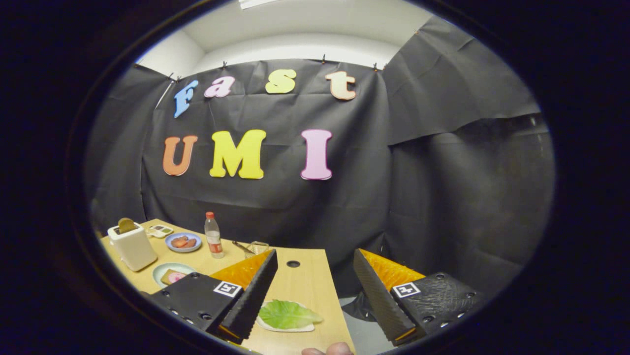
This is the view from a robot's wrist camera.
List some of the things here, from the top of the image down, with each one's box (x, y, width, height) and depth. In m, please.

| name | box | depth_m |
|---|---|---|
| yellow letter M | [210, 130, 56, 49] | 0.846 |
| clear plastic bottle | [204, 212, 20, 46] | 0.487 |

